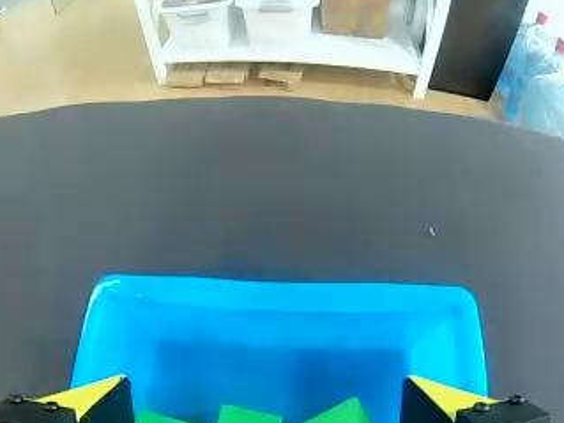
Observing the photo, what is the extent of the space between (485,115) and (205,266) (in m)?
1.499

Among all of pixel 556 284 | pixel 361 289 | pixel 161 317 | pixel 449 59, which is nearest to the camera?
pixel 361 289

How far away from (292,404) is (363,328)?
61mm

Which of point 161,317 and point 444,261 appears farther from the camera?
point 444,261

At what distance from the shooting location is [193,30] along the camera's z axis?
4.254 feet

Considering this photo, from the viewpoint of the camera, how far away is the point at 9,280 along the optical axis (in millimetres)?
232

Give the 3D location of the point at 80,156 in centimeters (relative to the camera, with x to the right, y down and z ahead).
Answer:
(-18.0, -5.3, 30.1)

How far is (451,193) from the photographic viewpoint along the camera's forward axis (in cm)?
26.5

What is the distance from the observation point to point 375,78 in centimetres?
145.5

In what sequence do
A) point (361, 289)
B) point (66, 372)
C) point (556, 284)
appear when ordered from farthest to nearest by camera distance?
point (556, 284)
point (66, 372)
point (361, 289)

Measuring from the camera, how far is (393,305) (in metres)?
0.143

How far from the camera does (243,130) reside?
0.306 m

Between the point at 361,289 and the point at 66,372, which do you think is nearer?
the point at 361,289

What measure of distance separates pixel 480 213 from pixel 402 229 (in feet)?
0.224

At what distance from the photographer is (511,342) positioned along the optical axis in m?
0.198

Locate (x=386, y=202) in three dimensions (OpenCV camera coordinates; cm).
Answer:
(7.4, -0.7, 26.1)

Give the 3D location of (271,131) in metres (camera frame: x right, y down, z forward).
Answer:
(-0.009, -0.066, 0.304)

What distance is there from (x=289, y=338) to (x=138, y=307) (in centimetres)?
7.7

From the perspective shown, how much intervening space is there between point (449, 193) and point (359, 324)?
15.5 centimetres

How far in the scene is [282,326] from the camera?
166 millimetres

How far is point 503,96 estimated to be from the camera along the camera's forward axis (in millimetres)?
1323

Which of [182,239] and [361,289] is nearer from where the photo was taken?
[361,289]

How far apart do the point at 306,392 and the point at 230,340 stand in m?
0.050
